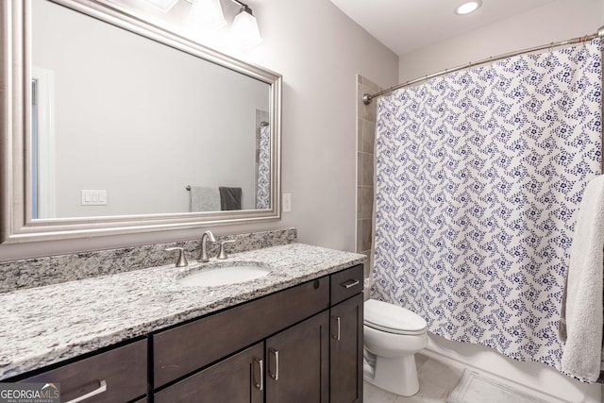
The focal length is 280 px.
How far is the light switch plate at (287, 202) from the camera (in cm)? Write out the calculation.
Opposite edges: (286, 193), (286, 212)
Real size: about 11.5 cm
Size in pixels = 212 - 193 = 19 px
Distance = focal length * real size / size in pixels = 280 * 11.5 / 19 = 169.5 cm
